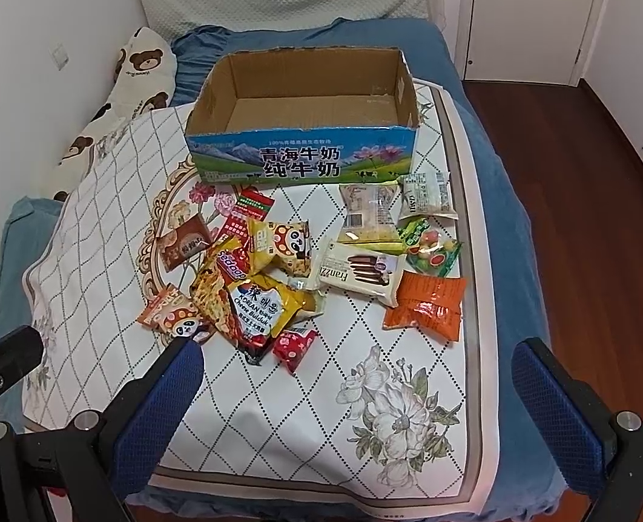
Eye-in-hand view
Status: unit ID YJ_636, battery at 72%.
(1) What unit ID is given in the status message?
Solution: YJ_636
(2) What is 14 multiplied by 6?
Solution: 14 multiplied by 6 is 84.
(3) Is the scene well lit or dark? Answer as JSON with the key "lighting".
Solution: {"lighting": "well lit"}
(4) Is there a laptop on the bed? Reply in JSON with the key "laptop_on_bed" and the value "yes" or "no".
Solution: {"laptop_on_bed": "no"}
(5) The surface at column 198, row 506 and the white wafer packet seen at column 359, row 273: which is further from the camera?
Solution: The surface at column 198, row 506
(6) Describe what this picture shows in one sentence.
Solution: A robot gripper's two dark fingers frame a pile of colourful snack packets and an open cardboard box on a patterned cloth spread over a bed with blue bedding.
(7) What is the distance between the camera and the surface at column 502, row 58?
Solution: Approx. 1738 millimetres
